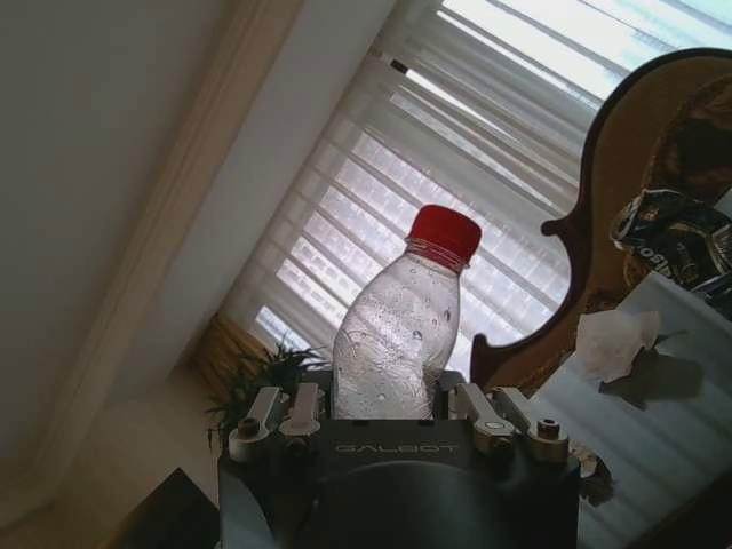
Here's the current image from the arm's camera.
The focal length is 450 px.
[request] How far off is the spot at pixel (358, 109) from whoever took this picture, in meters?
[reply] 2.68 m
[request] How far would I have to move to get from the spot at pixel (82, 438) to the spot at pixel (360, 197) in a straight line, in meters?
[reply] 2.19 m
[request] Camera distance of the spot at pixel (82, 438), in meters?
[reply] 2.61 m
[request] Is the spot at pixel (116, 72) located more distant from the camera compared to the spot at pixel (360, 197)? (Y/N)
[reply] N
